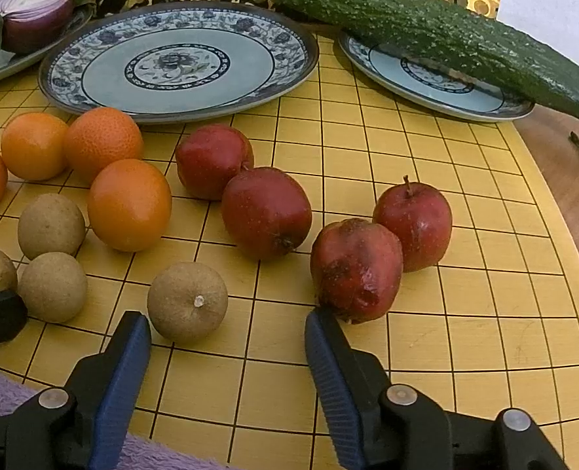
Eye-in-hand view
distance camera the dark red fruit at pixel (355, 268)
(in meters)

0.116 m.

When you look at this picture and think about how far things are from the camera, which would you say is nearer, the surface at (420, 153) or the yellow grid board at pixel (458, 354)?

The yellow grid board at pixel (458, 354).

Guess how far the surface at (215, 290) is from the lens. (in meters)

0.115 m.

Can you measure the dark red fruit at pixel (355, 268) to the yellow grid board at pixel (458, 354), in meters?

0.054 m.

